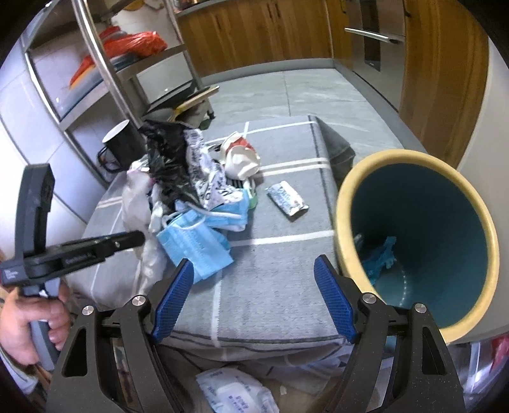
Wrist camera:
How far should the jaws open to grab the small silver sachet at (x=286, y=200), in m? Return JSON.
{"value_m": 0.030}
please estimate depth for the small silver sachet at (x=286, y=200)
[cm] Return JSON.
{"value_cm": 23.9}
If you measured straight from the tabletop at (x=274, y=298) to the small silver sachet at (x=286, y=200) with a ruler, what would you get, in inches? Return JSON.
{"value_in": 4.6}
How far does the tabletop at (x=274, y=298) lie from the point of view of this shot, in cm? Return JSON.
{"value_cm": 18.3}
